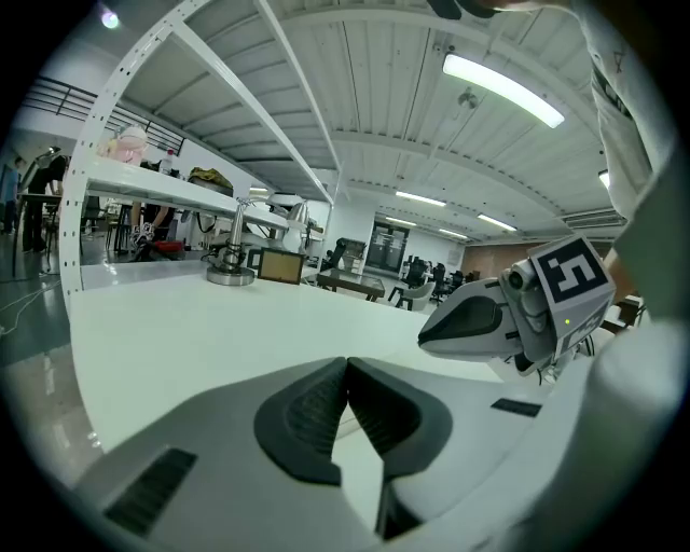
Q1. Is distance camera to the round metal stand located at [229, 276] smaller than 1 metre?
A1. yes

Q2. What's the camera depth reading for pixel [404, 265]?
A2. 4.31 metres

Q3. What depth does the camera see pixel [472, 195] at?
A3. 2.94 metres

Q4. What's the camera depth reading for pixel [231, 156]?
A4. 0.91 metres

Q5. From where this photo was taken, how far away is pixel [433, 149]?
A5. 1.88 metres

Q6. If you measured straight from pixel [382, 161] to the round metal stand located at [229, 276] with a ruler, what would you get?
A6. 3.50 metres

